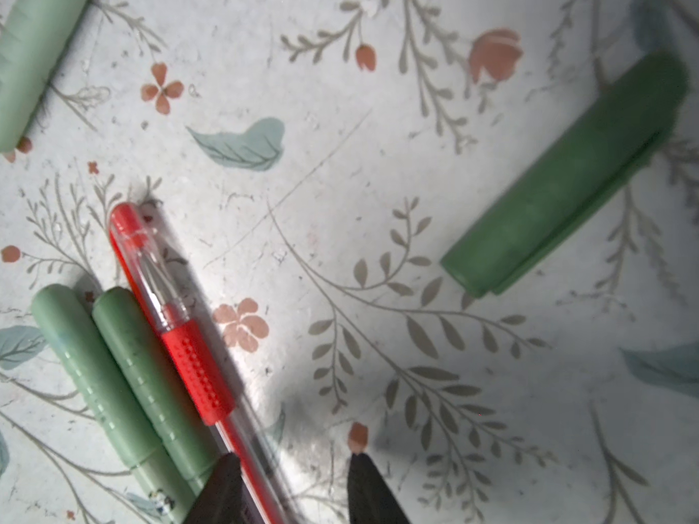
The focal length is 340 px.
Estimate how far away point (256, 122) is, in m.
0.095
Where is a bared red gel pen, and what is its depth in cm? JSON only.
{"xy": [133, 237], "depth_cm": 9.8}
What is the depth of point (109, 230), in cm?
10.1
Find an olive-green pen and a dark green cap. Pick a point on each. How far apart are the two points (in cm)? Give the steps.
Olive-green pen: at (149, 373), depth ≈ 10.0 cm
Dark green cap: at (611, 142), depth ≈ 7.2 cm
Difference across the image ≈ 12.2 cm
Depth difference = 10.0 − 7.2 = 2.8 cm
Straight-line distance = √(difference across the image² + depth difference²) = √(12.2² + 2.8²) = 12.5 cm
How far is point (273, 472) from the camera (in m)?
0.112
